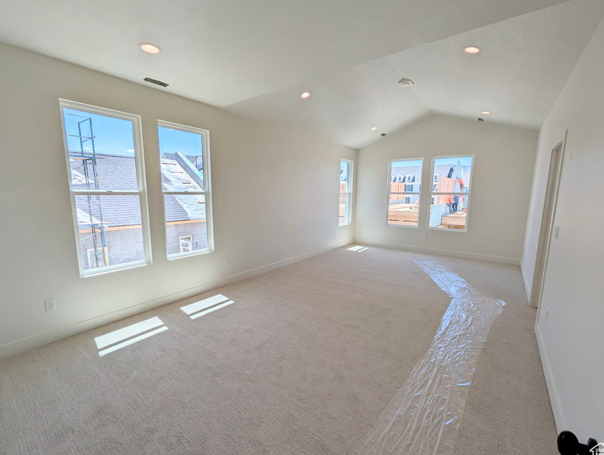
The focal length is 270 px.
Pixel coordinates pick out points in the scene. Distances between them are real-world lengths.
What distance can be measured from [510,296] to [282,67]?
402cm

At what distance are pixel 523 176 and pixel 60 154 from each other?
6.84 m

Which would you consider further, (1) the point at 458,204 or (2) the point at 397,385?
(1) the point at 458,204

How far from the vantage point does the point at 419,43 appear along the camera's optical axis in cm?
206

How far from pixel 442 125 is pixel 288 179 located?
11.6ft

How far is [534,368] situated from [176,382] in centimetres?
281

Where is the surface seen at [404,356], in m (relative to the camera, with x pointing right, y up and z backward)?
(0.88, -1.12, -2.37)

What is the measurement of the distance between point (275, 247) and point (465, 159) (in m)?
4.27

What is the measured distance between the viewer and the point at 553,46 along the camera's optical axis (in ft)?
7.35

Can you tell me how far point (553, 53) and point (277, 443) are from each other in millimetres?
3600

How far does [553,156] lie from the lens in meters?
3.10

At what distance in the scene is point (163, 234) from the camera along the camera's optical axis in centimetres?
327

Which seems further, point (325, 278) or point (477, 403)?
point (325, 278)

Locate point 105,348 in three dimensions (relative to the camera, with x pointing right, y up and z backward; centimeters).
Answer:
(-178, -109, -244)

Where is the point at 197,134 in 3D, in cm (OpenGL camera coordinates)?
(-137, 122, -357)

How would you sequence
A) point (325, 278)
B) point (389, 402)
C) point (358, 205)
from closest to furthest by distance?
point (389, 402) → point (325, 278) → point (358, 205)

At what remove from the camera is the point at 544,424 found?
1.68 meters

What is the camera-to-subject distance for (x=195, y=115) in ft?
11.4

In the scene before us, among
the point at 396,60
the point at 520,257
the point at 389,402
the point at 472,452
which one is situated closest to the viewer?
the point at 472,452

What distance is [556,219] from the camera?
248cm

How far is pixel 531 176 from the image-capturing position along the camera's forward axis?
504 centimetres

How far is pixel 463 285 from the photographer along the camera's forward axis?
4.15 metres

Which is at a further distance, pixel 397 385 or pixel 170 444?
pixel 397 385
